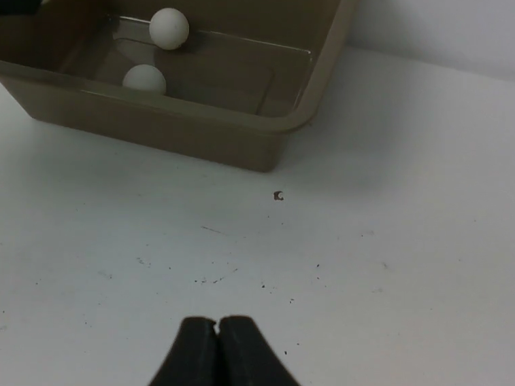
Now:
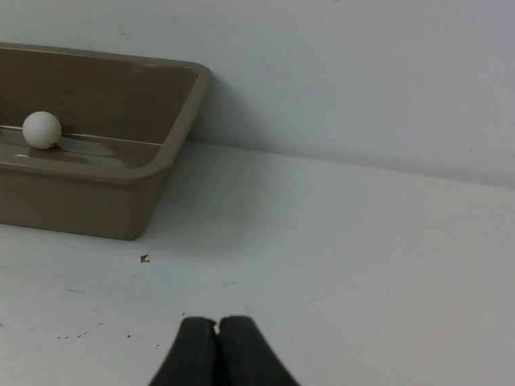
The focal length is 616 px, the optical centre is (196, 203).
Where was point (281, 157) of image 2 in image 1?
[436, 69]
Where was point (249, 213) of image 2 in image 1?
[393, 144]
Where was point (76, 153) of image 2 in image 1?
[205, 56]
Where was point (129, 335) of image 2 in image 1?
[263, 285]
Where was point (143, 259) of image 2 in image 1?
[276, 196]
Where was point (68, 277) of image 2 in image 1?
[201, 212]
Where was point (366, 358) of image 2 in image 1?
[511, 335]
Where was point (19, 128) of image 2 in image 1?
[145, 22]
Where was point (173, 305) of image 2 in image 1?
[308, 254]
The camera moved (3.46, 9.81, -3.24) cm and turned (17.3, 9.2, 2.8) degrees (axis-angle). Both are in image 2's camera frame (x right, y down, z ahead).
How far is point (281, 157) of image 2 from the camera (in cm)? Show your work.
In image 1: (436, 69)
Lens distortion: small
Corrected for the turn = (436, 69) rotated by (-17.3, -9.2, -2.8) degrees = (322, 251)
Disparity in y = 251 - 157 = 94 px
Pixels from centre = 251 - 203 = 48 px
Depth = (focal length * move down - pixels from centre * move ahead) / disparity = (616 * 9.81 - 48 * (-3.24)) / 94 = (6042.96 - (-155.52)) / 94 = 6198.48 / 94 = 65.9 cm
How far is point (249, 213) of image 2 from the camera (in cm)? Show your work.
In image 1: (393, 144)
Lens distortion: small
Corrected for the turn = (393, 144) rotated by (-17.3, -9.2, -2.8) degrees = (291, 324)
Disparity in y = 324 - 213 = 111 px
Pixels from centre = 324 - 203 = 121 px
Depth = (focal length * move down - pixels from centre * move ahead) / disparity = (616 * 9.81 - 121 * (-3.24)) / 111 = (6042.96 - (-392.04)) / 111 = 6435 / 111 = 58.0 cm
